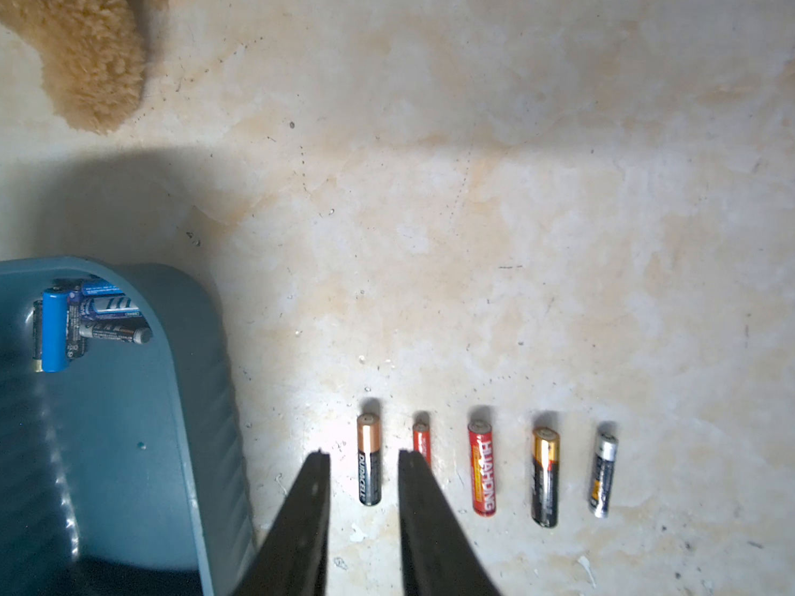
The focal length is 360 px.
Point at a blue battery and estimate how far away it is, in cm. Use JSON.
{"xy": [56, 297], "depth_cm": 22.0}
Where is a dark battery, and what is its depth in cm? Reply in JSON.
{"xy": [546, 438], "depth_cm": 19.8}
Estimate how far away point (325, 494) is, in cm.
7.7
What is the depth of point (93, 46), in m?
0.178
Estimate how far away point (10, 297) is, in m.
0.215
